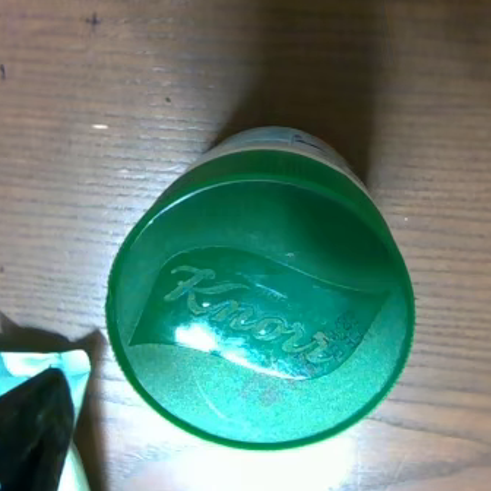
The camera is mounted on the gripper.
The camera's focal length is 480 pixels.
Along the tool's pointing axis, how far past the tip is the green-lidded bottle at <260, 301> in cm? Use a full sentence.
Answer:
The fingertips would come level with the green-lidded bottle at <260, 301> after a forward move of 1 centimeter.
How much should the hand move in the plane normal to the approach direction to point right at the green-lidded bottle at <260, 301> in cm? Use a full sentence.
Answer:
For the TCP to aim directly at the green-lidded bottle at <260, 301>, the required in-plane correction is 0 centimeters left and 2 centimeters up.
